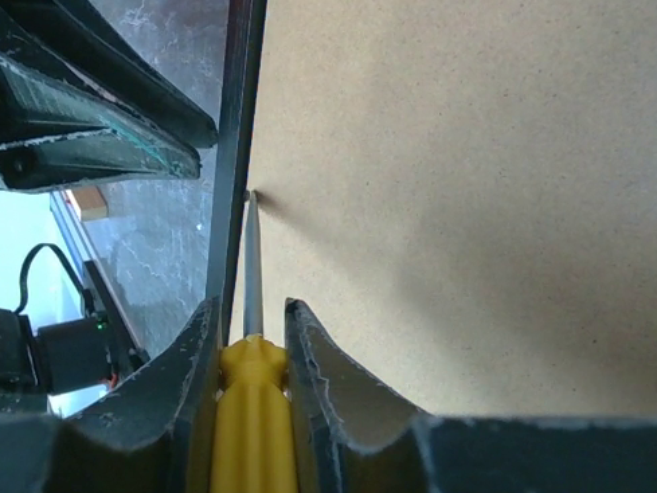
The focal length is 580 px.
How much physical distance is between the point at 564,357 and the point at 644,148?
4.3 centimetres

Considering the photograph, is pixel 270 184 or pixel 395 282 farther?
pixel 270 184

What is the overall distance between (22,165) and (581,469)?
0.233 meters

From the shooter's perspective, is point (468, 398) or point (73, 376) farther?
point (73, 376)

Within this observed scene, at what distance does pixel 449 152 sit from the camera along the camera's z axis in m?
0.138

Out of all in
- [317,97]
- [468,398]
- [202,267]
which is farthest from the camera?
[202,267]

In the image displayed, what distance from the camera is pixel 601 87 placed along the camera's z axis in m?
0.108

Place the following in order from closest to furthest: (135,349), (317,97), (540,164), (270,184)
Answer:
(540,164) → (317,97) → (270,184) → (135,349)

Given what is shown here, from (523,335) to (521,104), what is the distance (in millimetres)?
48

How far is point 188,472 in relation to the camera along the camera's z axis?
6.7 centimetres

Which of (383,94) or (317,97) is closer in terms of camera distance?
(383,94)

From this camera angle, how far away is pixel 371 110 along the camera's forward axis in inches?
6.22

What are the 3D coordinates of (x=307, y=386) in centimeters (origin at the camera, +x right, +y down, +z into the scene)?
(-0.4, 2.2, 9.1)

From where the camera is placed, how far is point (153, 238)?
1.288 ft

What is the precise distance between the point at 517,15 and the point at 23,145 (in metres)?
0.177

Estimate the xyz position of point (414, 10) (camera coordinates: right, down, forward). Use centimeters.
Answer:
(2.0, -5.6, 14.0)

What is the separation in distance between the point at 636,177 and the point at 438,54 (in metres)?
0.052

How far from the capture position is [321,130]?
0.583 feet

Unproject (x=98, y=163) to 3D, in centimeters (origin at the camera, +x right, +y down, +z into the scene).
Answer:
(-9.1, -3.3, 22.0)

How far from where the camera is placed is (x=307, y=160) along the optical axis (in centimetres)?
18.8

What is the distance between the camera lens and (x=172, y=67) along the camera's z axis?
0.318 m

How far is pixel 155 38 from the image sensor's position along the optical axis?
0.332m

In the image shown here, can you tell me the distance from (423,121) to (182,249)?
236mm
